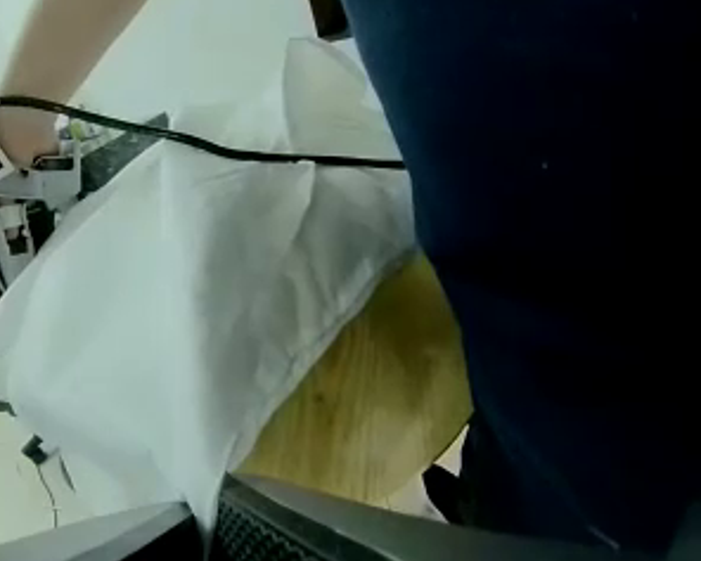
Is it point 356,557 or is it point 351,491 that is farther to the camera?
point 351,491

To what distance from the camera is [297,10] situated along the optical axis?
3.429ft

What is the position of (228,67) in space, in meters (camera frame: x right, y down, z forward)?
(-0.398, -0.817, 1.206)

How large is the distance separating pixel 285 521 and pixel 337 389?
0.292 metres

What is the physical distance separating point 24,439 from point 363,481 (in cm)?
150.8

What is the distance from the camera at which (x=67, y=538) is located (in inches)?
2.04

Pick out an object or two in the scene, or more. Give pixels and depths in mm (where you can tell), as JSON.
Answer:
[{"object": "cloth", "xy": [195, 301]}, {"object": "wooden seat", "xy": [375, 398], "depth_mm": 354}]

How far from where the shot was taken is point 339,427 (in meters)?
0.328

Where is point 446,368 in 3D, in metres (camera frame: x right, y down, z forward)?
(0.101, 0.087, 0.384)

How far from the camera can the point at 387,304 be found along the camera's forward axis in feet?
1.505

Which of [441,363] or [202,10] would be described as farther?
[202,10]

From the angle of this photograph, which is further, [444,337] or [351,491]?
[444,337]

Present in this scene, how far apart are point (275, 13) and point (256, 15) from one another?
7.0 cm

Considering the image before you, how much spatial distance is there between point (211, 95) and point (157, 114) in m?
0.323

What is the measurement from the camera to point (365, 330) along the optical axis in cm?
42.6

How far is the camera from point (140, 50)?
1.200 m

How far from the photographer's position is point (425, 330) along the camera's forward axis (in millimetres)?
425

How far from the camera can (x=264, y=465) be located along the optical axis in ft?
0.959
